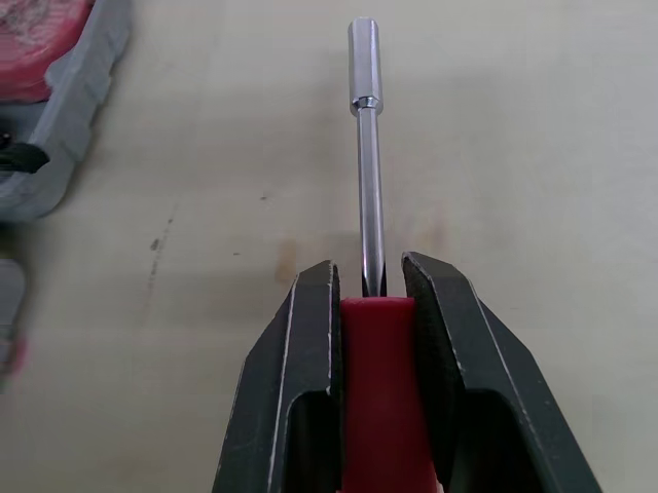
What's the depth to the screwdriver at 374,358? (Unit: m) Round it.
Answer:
0.08
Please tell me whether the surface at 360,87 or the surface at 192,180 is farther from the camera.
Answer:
surface at 192,180
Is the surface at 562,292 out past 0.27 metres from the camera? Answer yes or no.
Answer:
no
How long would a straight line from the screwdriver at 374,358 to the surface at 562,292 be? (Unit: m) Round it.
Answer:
0.06
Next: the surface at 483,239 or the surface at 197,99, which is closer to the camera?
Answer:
surface at 483,239
